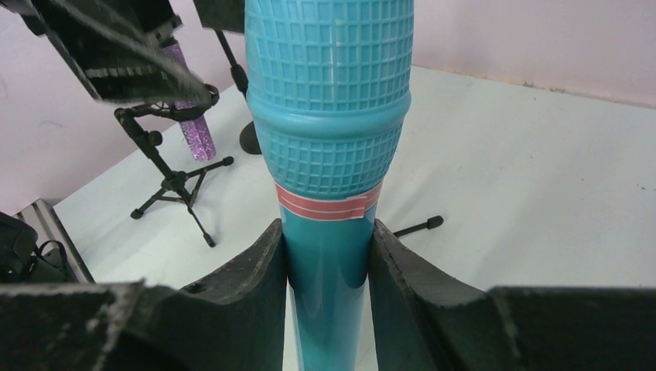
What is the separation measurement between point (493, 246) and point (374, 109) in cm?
37.9

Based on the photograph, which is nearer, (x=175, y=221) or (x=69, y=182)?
(x=175, y=221)

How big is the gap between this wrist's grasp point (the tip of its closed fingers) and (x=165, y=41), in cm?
23.6

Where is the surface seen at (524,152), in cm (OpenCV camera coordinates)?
(28.1, -5.0, 48.1)

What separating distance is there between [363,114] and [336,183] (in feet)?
0.07

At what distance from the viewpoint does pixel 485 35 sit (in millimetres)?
603

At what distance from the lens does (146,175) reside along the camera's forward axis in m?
0.67

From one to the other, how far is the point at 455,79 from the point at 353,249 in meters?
0.63

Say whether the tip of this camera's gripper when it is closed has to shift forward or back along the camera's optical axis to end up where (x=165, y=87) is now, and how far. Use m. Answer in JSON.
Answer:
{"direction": "forward", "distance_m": 0.065}

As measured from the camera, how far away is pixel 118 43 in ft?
0.64

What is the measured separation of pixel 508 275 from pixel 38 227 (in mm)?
806

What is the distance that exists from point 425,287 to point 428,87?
2.083 ft

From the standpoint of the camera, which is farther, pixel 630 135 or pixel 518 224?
pixel 630 135

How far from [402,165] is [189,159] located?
0.43 m

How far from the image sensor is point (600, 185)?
0.42 meters

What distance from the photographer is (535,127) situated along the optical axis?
509 mm

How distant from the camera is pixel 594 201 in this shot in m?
0.40

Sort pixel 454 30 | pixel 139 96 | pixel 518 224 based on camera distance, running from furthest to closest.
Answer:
1. pixel 454 30
2. pixel 518 224
3. pixel 139 96

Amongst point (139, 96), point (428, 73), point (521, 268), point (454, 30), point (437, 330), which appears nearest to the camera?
point (437, 330)

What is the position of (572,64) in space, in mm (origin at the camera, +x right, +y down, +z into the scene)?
(396, -200, 538)

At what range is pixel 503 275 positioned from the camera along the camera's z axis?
369mm

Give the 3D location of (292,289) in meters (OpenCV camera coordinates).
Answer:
(-0.015, 0.039, 0.127)

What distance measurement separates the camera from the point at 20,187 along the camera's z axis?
0.67 metres

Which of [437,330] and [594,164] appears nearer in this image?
[437,330]

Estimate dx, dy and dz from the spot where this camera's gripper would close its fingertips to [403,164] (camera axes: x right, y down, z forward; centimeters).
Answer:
(11.4, -5.3, 37.3)

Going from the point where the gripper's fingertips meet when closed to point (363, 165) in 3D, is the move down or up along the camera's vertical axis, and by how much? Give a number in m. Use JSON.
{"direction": "up", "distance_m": 0.022}

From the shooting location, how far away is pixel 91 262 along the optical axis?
535 millimetres
